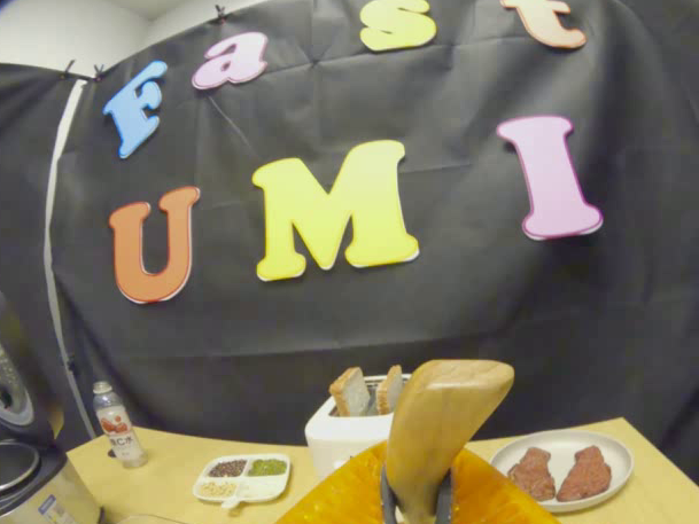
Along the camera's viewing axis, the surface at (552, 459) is 38.8 centimetres out.
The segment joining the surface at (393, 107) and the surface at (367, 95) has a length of 7.5 centimetres.
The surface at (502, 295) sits 64.1 centimetres from the camera.
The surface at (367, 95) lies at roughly 78.6 centimetres from the camera.
